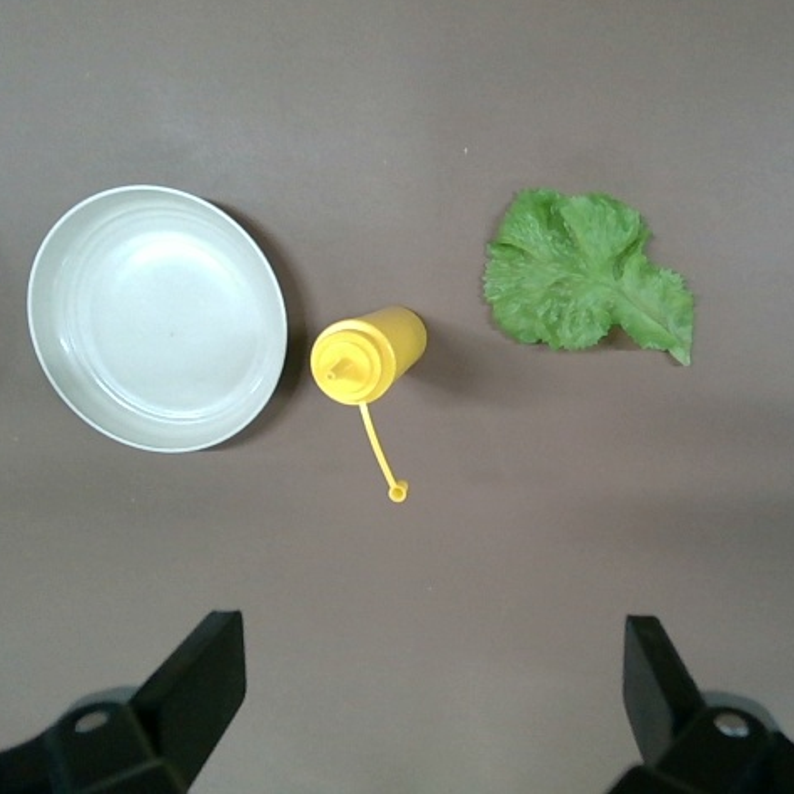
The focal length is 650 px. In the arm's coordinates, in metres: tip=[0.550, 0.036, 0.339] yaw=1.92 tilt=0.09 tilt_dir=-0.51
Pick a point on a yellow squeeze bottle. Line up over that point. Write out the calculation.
Yellow squeeze bottle: at (361, 356)
Going straight down, the gripper lands at: (495, 393)
Offset right in the image ≈ -0.064 m
Offset up in the image ≈ 0.047 m
Image right, in the arm's axes = (cos(yaw), sin(yaw)) = (cos(1.92), sin(1.92)) = (-0.342, 0.940)
Image up, in the arm's axes = (-sin(yaw), cos(yaw)) = (-0.940, -0.342)
Move = offset right × image right + offset up × image up = -0.064 × (-0.342, 0.940) + 0.047 × (-0.940, -0.342) = (-0.022, -0.076) m
New position = tip + move = (0.550, 0.036) + (-0.022, -0.076) = (0.528, -0.040) m
Distance to move = √((-0.022)² + (-0.076)²) = 0.079 m
Lined up already (within 0.02 m)? 0.079 ≥ 0.02, so no
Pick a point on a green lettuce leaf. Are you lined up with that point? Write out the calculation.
Green lettuce leaf: at (569, 272)
Going straight down, the gripper lands at: (495, 393)
Offset right in the image ≈ 0.055 m
Offset up in the image ≈ 0.091 m
Image right, in the arm's axes = (cos(yaw), sin(yaw)) = (cos(1.92), sin(1.92)) = (-0.342, 0.940)
Image up, in the arm's axes = (-sin(yaw), cos(yaw)) = (-0.940, -0.342)
Move = offset right × image right + offset up × image up = 0.055 × (-0.342, 0.940) + 0.091 × (-0.940, -0.342) = (-0.104, 0.021) m
New position = tip + move = (0.550, 0.036) + (-0.104, 0.021) = (0.446, 0.057) m
Distance to move = √((-0.104)² + 0.021²) = 0.106 m
Lined up (within 0.02 m)? 0.106 ≥ 0.02, so no
